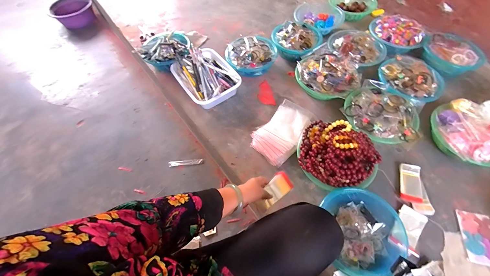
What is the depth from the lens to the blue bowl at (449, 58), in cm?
92.0
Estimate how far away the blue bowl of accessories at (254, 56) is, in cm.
96.3
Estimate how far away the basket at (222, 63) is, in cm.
90.1
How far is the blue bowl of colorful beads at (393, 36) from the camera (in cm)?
98.5
